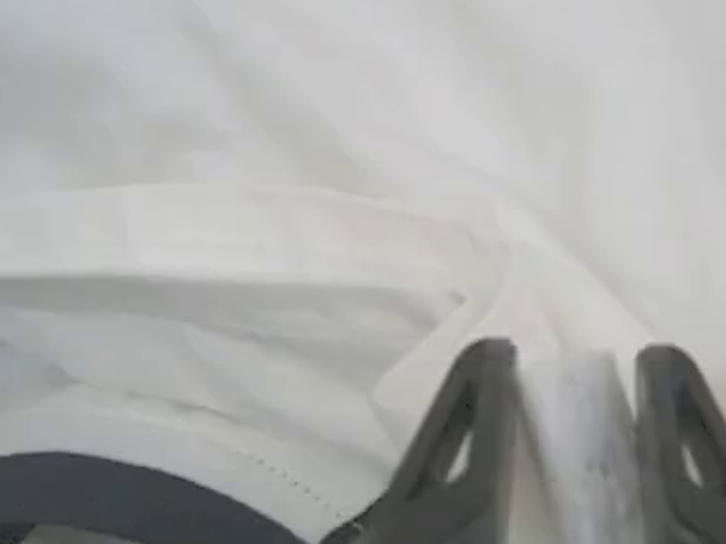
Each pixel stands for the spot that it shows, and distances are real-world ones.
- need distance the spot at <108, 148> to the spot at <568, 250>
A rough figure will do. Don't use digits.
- Ten centimetres.
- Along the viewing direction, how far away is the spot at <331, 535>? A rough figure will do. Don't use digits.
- Sixteen centimetres.
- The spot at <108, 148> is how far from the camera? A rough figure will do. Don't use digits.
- Nineteen centimetres.
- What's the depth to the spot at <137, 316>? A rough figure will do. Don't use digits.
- Eighteen centimetres.
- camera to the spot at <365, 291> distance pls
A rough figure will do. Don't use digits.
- Fourteen centimetres.
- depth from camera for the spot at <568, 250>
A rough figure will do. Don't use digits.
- Fourteen centimetres.
